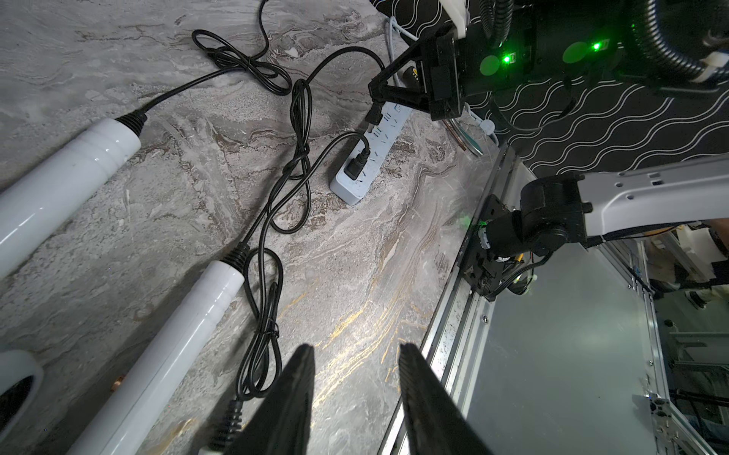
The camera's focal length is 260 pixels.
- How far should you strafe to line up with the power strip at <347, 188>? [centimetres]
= 1.4 left
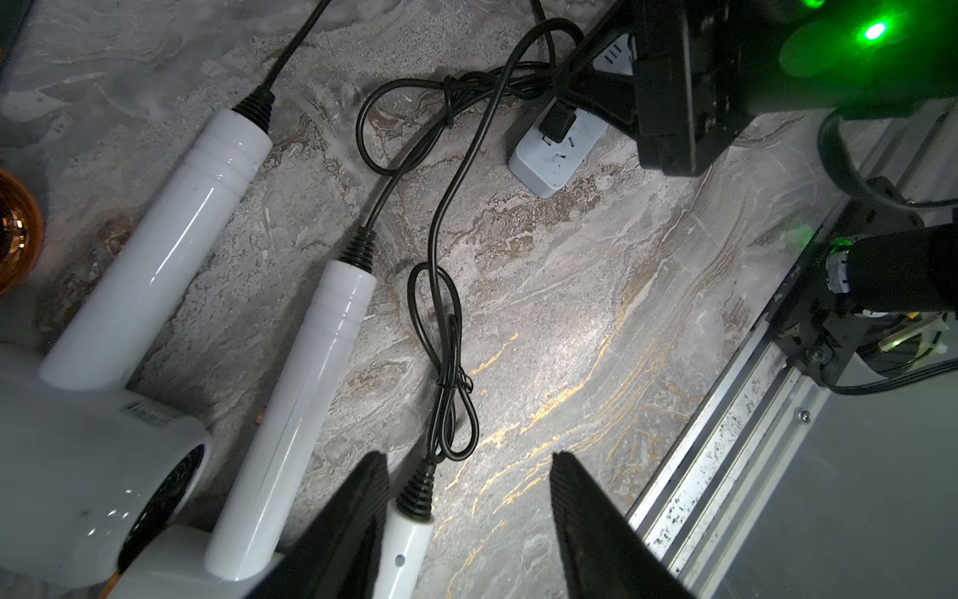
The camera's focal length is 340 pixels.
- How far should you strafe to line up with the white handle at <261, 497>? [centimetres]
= 11.5 left
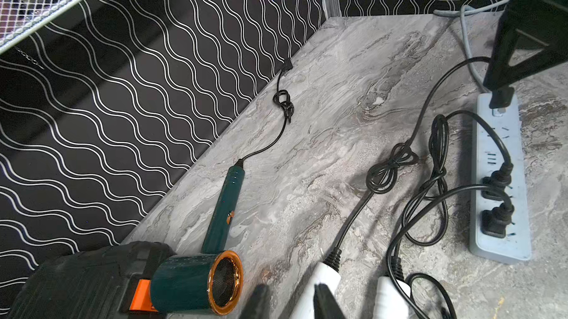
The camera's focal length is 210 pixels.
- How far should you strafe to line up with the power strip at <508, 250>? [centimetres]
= 22.0 right
